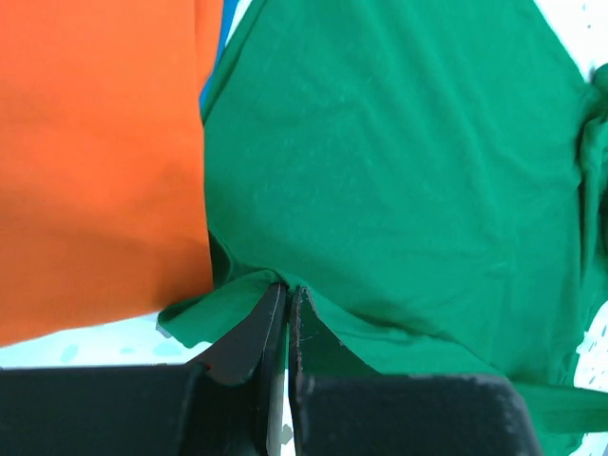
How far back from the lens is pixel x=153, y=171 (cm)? about 16.6 cm
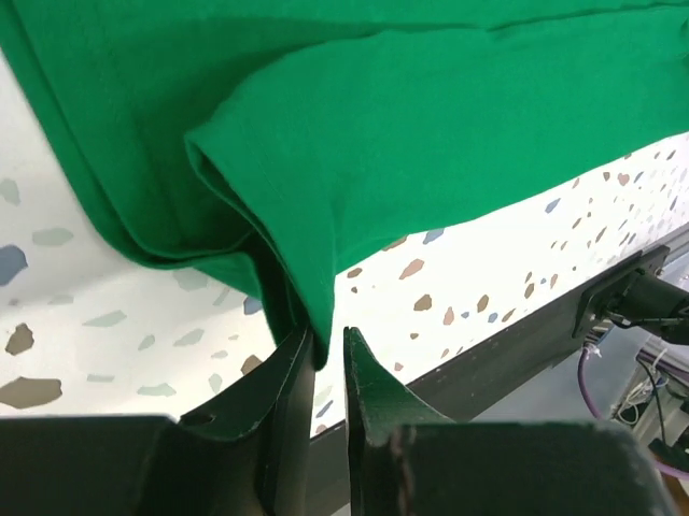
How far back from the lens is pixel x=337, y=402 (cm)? about 29.2 cm
